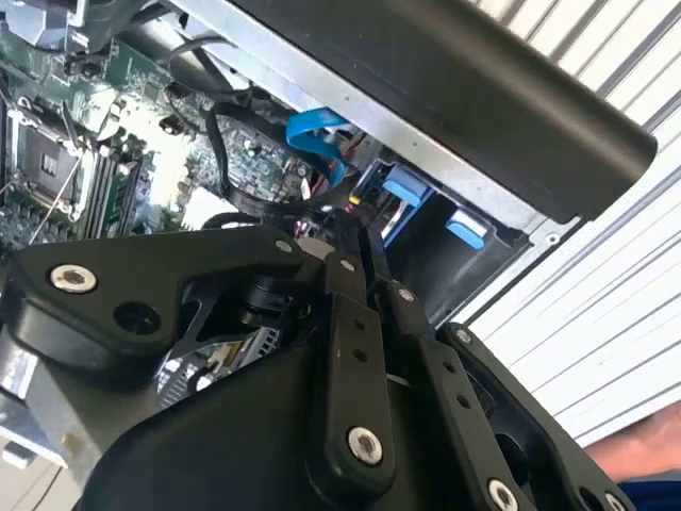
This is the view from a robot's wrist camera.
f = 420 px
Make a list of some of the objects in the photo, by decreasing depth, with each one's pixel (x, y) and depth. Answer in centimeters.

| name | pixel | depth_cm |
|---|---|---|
| green motherboard | [120, 94] | 33.2 |
| black cable | [226, 93] | 31.4 |
| blue flat cable | [300, 127] | 16.2 |

